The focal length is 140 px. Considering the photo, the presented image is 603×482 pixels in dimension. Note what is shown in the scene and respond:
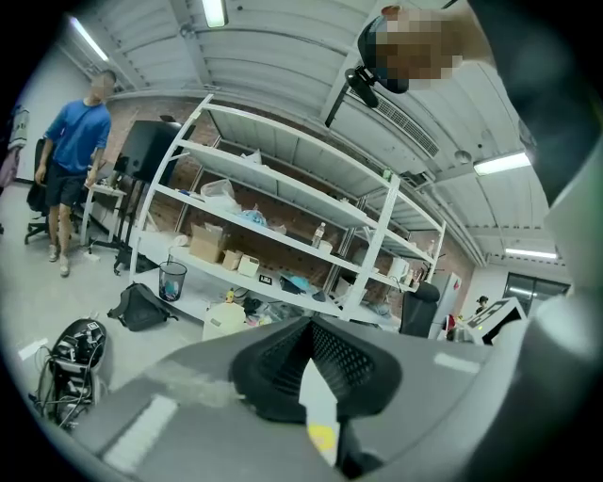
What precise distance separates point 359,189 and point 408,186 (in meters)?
1.002

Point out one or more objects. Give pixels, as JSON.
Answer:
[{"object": "corn cob", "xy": [322, 438]}]

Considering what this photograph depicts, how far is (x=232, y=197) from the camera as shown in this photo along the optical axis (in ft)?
3.621

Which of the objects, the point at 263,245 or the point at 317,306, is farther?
the point at 263,245

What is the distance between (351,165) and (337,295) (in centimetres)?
137.7

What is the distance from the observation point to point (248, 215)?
0.958m

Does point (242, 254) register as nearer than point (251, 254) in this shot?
Yes

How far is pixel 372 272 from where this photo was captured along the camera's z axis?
114.4 centimetres

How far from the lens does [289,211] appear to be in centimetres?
157.0

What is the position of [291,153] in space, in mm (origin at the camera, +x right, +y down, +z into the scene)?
(-128, -905, 1270)

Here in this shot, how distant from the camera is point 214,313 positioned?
74.4 centimetres

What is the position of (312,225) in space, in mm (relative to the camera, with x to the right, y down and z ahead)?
(92, -221, 1631)

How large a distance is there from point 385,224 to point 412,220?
71.2cm

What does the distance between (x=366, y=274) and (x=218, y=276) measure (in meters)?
1.157

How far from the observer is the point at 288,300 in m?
1.022

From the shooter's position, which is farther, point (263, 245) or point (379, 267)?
point (379, 267)

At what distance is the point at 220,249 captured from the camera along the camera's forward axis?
998 mm

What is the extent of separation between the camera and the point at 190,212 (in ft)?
4.474
